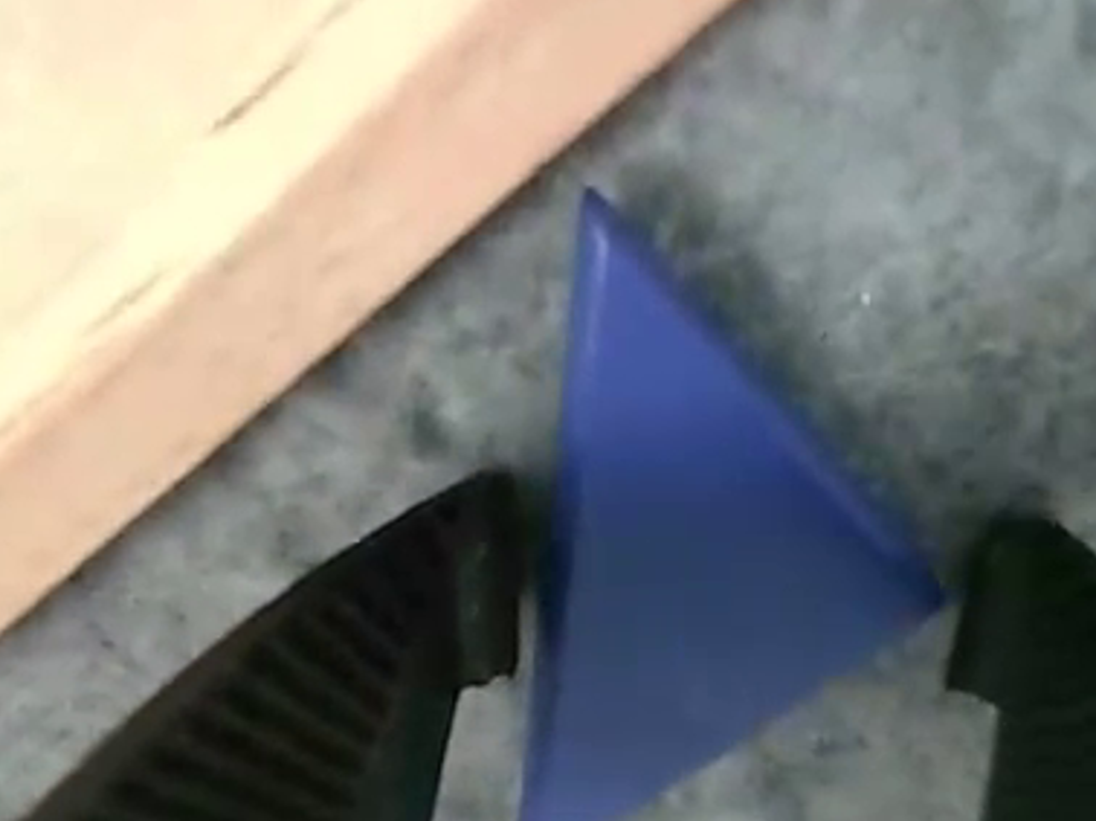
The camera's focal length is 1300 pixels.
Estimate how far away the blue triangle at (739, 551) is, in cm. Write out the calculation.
Physical size ≈ 3.2 cm
Endpoints: (549, 532), (929, 570)
Size in the image = √((929 - 549)² + (570 - 532)²) = 382 px
Distance from the camera = focal length × physical size / size in the image = 1300 × 3.2 / 382 = 10.9 cm
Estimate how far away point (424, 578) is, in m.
0.106
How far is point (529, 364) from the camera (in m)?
0.111
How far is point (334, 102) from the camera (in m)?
0.099
